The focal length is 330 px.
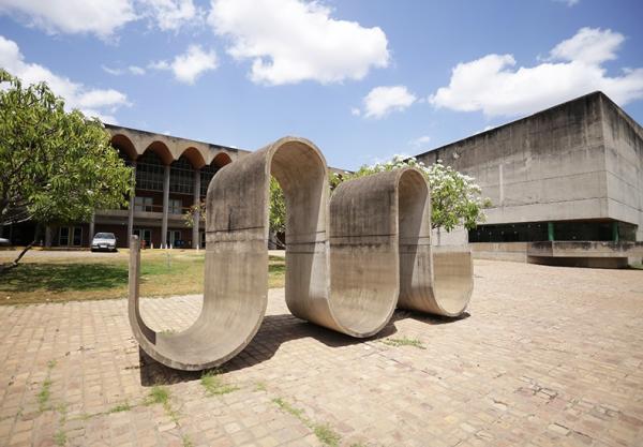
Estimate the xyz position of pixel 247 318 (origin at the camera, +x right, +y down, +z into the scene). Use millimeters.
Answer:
(-1094, 1401, 4832)

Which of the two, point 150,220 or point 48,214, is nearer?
point 48,214

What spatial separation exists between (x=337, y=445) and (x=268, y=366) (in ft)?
6.74

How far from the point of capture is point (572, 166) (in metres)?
27.5

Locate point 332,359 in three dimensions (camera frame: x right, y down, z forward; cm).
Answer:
(17, 207, 502)

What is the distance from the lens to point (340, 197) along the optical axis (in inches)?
311

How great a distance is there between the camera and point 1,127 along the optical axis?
10125 mm

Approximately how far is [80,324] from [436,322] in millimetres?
7587

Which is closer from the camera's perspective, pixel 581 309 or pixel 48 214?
pixel 581 309

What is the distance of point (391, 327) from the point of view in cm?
695

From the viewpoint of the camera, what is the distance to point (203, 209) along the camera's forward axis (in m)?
39.0

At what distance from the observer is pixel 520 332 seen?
264 inches

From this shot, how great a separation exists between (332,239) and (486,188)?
31.0m

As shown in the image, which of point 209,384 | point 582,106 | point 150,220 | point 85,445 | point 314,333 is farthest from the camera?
point 150,220

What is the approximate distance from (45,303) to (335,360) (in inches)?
323

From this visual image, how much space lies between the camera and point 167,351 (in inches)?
170

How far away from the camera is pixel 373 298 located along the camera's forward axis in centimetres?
671

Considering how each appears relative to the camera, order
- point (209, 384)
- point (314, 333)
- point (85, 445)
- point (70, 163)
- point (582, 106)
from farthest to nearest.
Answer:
point (582, 106)
point (70, 163)
point (314, 333)
point (209, 384)
point (85, 445)

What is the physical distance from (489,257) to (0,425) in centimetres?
3535

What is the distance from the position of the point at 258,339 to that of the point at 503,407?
154 inches

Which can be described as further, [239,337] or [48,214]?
[48,214]

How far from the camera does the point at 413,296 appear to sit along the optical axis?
7.86 m

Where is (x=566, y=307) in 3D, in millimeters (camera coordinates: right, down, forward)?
(7094, 2422, 9531)
